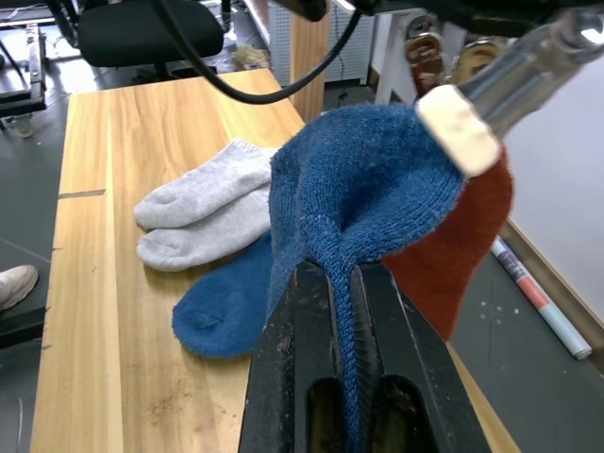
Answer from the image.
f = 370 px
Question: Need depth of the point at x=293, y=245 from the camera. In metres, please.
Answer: 0.103 m

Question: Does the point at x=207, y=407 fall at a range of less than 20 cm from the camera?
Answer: No

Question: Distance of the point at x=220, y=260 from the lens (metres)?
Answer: 0.357 m

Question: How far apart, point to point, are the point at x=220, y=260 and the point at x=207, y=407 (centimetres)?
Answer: 13.2 cm

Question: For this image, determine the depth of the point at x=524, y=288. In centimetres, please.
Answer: 109.4 cm

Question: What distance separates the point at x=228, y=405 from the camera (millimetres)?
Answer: 273 mm

